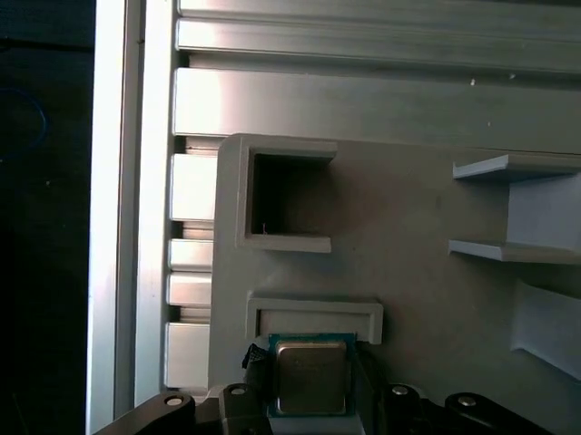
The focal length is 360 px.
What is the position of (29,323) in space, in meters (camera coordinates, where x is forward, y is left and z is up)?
(1.003, 0.739, -0.289)

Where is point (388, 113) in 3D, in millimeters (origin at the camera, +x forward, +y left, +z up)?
(168, -46, 51)

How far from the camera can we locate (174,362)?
17.0cm

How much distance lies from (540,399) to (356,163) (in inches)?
5.62

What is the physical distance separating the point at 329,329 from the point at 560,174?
110mm

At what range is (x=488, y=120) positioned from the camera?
0.557 feet

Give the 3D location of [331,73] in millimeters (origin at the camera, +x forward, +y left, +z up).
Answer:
(170, -19, 70)

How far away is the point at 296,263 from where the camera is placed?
16.3 centimetres

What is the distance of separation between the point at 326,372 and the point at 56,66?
3.883ft

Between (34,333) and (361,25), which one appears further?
(34,333)

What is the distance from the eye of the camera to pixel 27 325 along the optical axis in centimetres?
100.3

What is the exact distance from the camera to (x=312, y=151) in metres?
0.126

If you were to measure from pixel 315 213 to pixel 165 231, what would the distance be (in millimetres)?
71

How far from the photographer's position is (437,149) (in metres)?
0.164

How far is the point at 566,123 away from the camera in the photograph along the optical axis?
0.171m

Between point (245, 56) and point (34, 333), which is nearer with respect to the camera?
point (245, 56)

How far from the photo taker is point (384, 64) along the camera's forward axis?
0.558ft

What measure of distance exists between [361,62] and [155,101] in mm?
98

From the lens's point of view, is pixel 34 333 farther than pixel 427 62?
Yes

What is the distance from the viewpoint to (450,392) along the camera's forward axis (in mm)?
167

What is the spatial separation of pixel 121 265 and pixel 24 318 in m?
1.100
